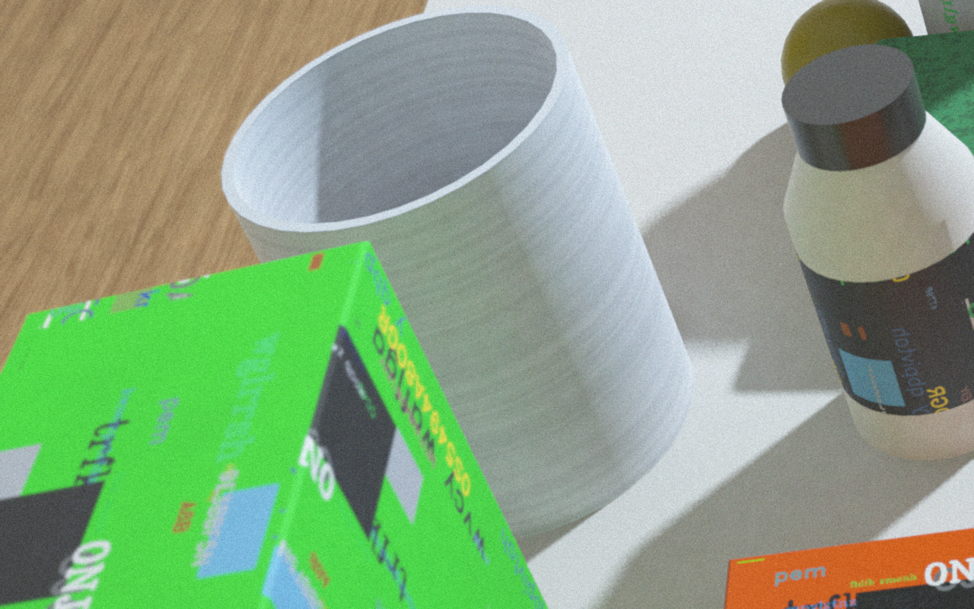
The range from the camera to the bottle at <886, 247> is 472 mm.
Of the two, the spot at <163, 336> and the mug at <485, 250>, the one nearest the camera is the spot at <163, 336>.
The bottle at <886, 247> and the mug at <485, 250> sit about 91 mm from each other.
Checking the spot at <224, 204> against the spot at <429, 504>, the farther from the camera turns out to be the spot at <224, 204>.
